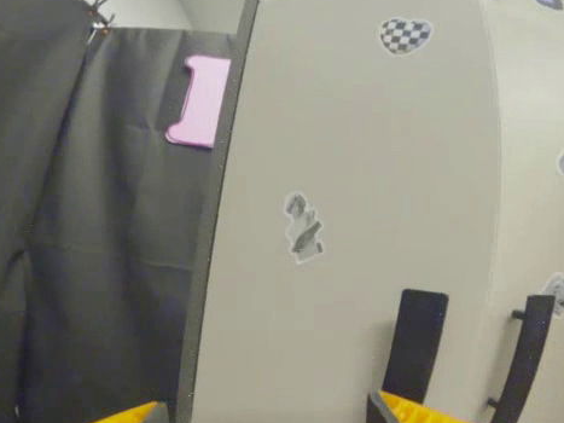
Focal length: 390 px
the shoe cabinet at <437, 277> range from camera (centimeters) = 28.5
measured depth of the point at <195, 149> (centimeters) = 115.7
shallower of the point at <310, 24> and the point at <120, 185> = point at <310, 24>
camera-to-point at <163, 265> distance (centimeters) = 106.0
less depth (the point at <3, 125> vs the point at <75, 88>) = point at <3, 125>
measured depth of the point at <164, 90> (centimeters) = 119.1
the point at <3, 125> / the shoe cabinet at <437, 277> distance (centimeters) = 114.7
